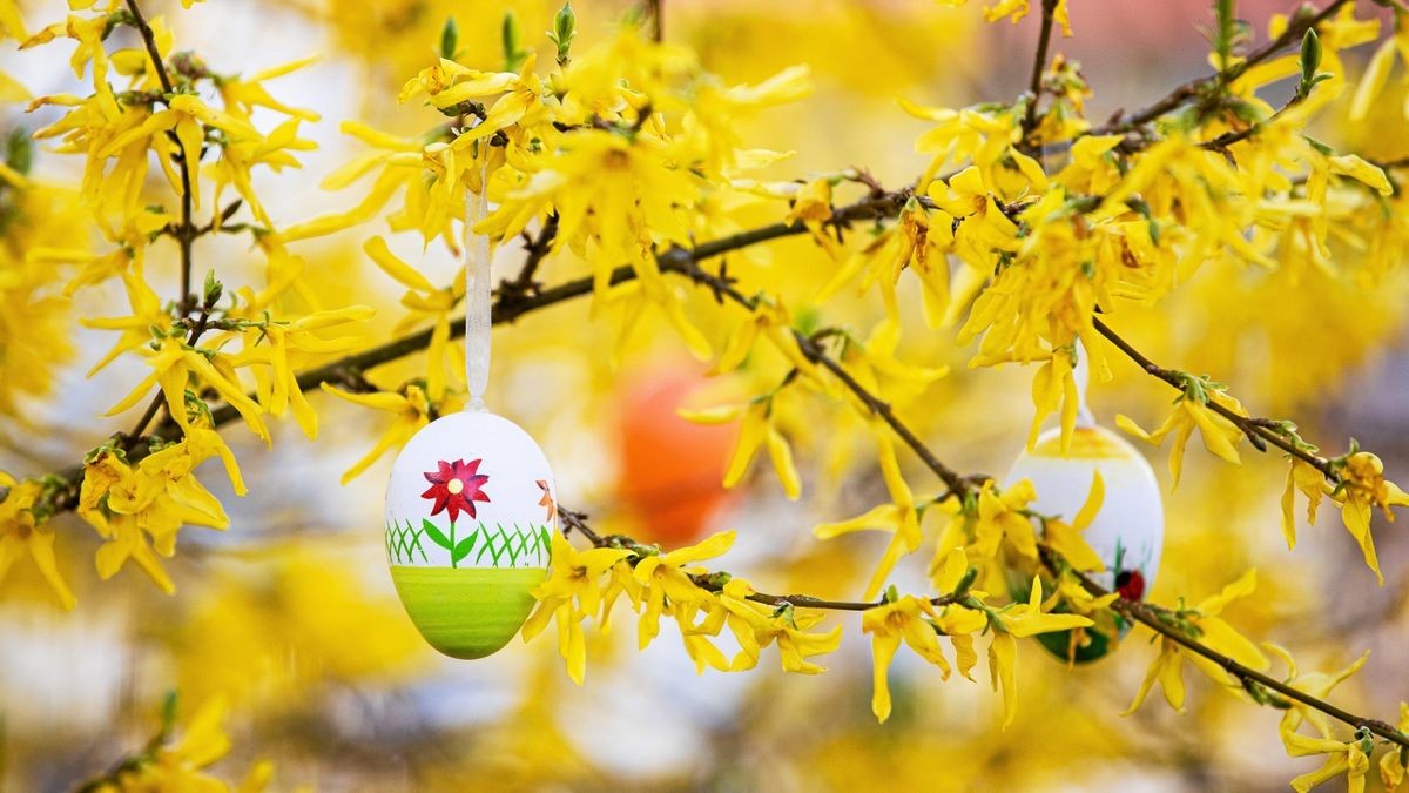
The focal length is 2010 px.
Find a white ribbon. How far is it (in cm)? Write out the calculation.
Location: (477, 295)
Opposite edges: (477, 411), (481, 168)
Span in pixels = sqrt((481 - 477)^2 + (411 - 168)^2) = 243 px
True span: about 5.6 cm
Distance = focal length * true span / span in pixels = 2010 * 5.6 / 243 = 46.3 cm
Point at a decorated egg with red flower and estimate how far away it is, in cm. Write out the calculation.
Location: (467, 531)
Opposite edges: (465, 658), (473, 412)
Span in pixels = sqrt((473 - 465)^2 + (658 - 412)^2) = 246 px
True span: about 5.5 cm
Distance = focal length * true span / span in pixels = 2010 * 5.5 / 246 = 44.9 cm
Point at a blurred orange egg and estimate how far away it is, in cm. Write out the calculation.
Location: (669, 457)
Opposite edges: (662, 367), (676, 545)
Span in pixels = sqrt((676 - 662)^2 + (545 - 367)^2) = 179 px
True span: about 6.3 cm
Distance = focal length * true span / span in pixels = 2010 * 6.3 / 179 = 70.7 cm
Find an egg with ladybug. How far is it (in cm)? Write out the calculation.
Location: (1109, 526)
Opposite edges: (1086, 422), (1114, 645)
Span in pixels = sqrt((1114 - 1086)^2 + (645 - 422)^2) = 225 px
True span: about 5.9 cm
Distance = focal length * true span / span in pixels = 2010 * 5.9 / 225 = 52.7 cm
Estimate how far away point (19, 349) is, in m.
0.616
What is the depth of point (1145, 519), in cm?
52.6
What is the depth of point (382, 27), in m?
0.819
